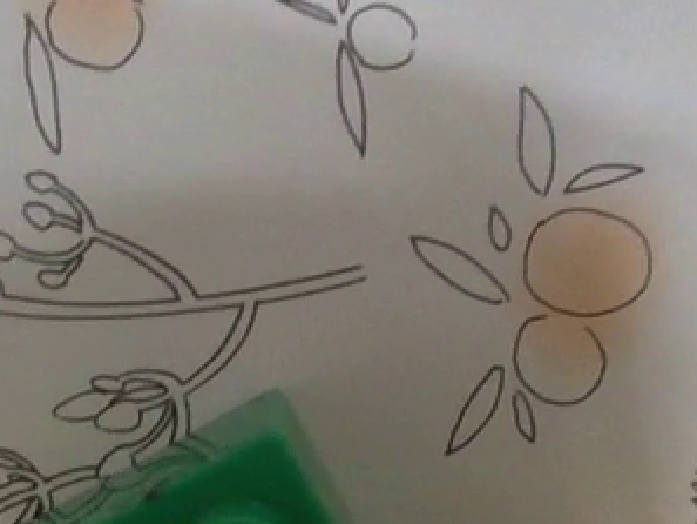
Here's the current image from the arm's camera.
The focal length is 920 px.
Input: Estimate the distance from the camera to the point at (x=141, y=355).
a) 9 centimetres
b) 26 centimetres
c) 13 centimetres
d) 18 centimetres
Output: a)
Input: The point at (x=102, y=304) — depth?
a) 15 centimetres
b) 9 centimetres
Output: b)
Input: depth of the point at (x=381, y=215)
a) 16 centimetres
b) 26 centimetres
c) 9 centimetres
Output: c)
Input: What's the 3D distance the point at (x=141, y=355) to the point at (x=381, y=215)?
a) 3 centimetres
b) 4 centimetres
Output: a)
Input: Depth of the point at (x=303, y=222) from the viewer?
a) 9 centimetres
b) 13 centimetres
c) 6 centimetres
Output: a)
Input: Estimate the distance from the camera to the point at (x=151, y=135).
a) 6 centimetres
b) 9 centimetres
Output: b)
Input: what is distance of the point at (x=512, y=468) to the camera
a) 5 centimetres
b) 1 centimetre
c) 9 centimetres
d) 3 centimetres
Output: c)
